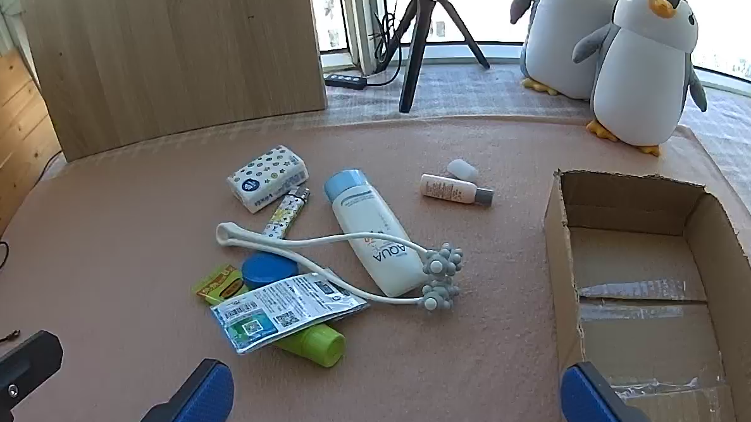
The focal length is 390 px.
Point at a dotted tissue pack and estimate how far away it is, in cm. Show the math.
Location: (279, 169)
Opposite edges: (236, 197), (300, 157)
Size in the image = sqrt((300 - 236)^2 + (197 - 157)^2) = 75 px
True size ≈ 8.0 cm
Depth = focal length * true size / size in the image = 390 * 8.0 / 75 = 41.6 cm
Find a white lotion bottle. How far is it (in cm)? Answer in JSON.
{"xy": [360, 209], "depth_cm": 34.3}
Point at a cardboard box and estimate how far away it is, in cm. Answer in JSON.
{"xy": [655, 290], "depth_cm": 28.6}
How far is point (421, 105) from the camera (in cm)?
50.8
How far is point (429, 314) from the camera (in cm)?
30.3
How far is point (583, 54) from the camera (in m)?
0.399
